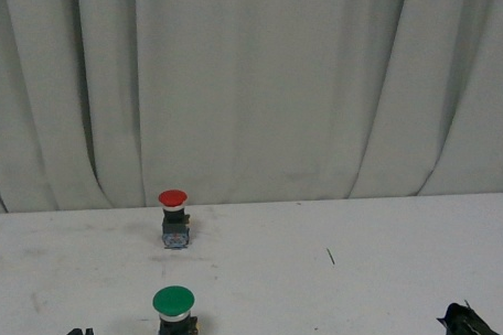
1. Moving your eyes upward from the bottom of the picture, which do you hit first: the green button at (173, 301) or the red-capped button at (171, 198)?
The green button
2. When the green button at (173, 301) is dragged toward the photo's centre, which side of it trails, right or left?
Left
